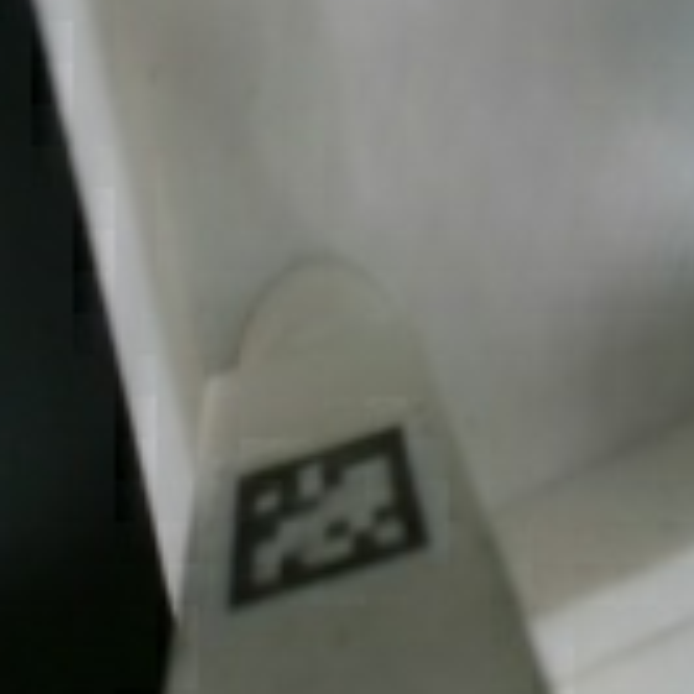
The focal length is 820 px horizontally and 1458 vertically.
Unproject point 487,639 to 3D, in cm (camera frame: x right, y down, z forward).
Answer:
(1.2, 1.3, 6.7)

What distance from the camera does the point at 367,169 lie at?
0.466 ft

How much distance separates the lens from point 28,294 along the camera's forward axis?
14.3 cm

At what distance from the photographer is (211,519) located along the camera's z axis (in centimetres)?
9.4

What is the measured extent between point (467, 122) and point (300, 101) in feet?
0.094

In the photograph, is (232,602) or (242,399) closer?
(232,602)

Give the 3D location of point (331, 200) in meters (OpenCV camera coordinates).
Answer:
(-0.003, -0.014, 0.142)

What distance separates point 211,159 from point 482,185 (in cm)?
4.7

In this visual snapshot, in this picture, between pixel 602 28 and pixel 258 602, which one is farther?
pixel 602 28

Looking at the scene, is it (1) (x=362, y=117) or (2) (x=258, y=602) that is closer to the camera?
(2) (x=258, y=602)

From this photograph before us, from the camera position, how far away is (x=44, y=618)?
15.3 centimetres

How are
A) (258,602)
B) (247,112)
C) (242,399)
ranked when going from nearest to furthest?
1. (258,602)
2. (242,399)
3. (247,112)

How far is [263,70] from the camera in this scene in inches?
5.44

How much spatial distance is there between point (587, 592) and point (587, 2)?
2.18 inches

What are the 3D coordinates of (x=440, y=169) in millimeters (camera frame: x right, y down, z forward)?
(16, -17, 143)

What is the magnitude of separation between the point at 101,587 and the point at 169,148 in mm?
49

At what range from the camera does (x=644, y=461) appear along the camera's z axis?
150mm

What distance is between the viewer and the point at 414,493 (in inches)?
3.39

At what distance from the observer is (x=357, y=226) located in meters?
0.144

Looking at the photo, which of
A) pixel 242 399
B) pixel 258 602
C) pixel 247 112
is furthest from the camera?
pixel 247 112

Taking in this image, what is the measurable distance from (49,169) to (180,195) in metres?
0.022

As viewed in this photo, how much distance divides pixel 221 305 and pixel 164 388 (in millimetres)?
27

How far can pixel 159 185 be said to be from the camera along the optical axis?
138 millimetres
